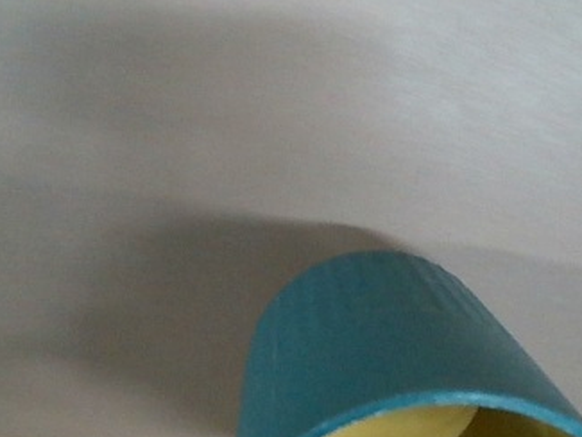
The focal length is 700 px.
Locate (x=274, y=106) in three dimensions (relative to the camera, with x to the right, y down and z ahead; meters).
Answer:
(-0.005, -0.036, 0.225)

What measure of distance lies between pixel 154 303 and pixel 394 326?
12.0 centimetres

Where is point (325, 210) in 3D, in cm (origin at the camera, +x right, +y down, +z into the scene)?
(1.1, -0.3, 23.2)

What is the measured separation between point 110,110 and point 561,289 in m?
0.163

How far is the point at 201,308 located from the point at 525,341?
113mm

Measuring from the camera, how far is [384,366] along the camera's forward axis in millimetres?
126

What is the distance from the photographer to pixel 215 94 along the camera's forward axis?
0.739ft

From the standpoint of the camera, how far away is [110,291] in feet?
0.796

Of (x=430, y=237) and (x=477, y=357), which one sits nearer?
(x=477, y=357)

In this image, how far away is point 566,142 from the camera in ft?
0.735

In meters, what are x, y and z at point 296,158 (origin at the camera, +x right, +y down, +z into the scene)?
(0.002, -0.020, 0.229)

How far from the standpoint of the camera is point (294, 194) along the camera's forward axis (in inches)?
9.12

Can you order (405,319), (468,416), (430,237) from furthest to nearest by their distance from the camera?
(430,237)
(468,416)
(405,319)

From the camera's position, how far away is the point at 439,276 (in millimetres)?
208

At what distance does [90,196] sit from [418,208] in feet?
0.362

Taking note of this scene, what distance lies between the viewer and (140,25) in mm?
221

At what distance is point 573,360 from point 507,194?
65mm

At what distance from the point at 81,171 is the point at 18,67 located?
3.9 cm

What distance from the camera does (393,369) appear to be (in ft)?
0.406

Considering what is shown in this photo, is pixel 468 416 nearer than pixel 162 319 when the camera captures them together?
Yes

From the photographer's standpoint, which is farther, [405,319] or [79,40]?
[79,40]

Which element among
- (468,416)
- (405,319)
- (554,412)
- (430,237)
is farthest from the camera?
(430,237)

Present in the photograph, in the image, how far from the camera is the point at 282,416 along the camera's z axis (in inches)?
4.98
